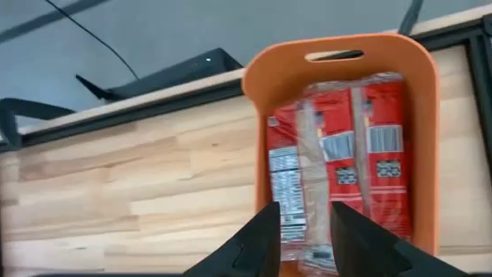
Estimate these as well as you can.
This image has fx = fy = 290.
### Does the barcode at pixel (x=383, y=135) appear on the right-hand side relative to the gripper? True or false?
True.

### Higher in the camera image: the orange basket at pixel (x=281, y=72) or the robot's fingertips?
The orange basket at pixel (x=281, y=72).

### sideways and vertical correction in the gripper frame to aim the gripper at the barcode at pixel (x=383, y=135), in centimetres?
Right: 9.6 centimetres / down: 2.3 centimetres.

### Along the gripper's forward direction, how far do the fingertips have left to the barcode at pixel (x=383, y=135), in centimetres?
Approximately 19.5 centimetres.

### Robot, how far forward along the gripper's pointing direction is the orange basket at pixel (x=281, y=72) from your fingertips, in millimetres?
Approximately 247 millimetres.

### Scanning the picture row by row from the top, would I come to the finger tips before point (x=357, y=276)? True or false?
True.

